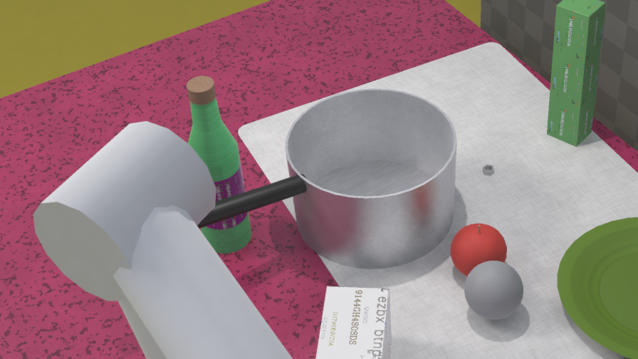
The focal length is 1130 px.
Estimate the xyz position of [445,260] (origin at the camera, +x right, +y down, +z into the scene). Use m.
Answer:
(0.148, 0.095, 1.321)

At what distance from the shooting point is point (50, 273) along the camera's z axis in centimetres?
135.4

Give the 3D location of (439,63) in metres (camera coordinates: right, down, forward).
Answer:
(0.173, -0.167, 1.614)

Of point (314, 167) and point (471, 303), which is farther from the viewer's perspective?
point (314, 167)

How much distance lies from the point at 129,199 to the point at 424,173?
31.72 inches

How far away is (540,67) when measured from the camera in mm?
1931

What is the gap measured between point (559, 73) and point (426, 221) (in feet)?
0.900

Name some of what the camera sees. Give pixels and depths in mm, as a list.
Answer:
- ball (493,290): 1205 mm
- box (574,69): 1383 mm
- pot (364,163): 1455 mm
- bottle (218,164): 1266 mm

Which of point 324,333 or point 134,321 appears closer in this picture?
point 134,321

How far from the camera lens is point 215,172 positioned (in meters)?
1.272

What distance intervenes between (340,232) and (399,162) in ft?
0.649

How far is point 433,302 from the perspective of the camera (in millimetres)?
1273

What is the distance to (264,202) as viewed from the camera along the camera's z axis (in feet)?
4.097

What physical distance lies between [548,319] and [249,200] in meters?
0.354

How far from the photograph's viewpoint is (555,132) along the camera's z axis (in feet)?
4.806

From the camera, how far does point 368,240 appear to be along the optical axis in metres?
1.286

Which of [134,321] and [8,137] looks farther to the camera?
[8,137]

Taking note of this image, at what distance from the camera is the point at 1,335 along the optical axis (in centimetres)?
128.5
